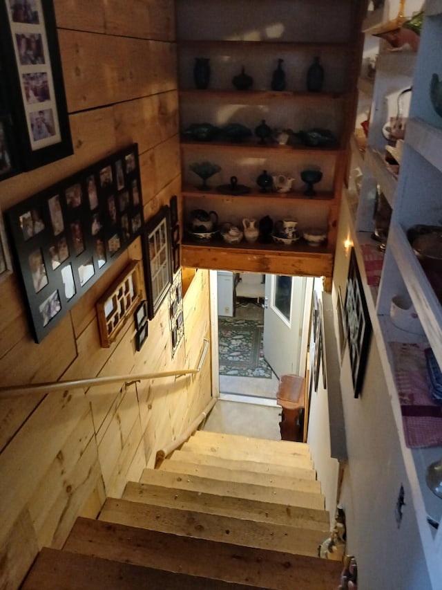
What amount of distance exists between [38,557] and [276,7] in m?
3.27

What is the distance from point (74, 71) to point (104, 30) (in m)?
0.40

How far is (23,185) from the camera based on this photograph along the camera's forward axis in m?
1.43

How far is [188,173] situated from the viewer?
3.54 metres

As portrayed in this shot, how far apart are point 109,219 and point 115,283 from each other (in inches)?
12.7

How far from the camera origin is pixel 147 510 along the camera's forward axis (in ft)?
7.52

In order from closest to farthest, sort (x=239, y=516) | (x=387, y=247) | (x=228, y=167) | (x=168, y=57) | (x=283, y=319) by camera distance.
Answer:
1. (x=387, y=247)
2. (x=239, y=516)
3. (x=168, y=57)
4. (x=228, y=167)
5. (x=283, y=319)

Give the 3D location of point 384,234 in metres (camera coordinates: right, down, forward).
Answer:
(0.69, -0.26, 1.89)

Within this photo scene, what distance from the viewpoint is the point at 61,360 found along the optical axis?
5.77ft

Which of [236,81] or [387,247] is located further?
[236,81]

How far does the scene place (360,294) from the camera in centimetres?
190

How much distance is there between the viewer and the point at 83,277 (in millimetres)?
1832

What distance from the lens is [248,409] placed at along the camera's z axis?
547 cm

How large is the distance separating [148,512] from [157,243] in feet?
5.02

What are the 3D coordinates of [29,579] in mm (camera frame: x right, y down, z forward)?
(-694, 1031, 1622)

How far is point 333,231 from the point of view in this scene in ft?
11.1

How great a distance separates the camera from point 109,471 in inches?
92.3

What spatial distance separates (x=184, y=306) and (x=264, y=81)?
1.83m

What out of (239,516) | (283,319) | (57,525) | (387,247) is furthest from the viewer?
(283,319)

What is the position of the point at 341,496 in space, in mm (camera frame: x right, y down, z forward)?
(592, 986, 2197)

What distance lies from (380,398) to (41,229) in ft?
4.19

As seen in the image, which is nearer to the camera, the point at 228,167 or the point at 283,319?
the point at 228,167
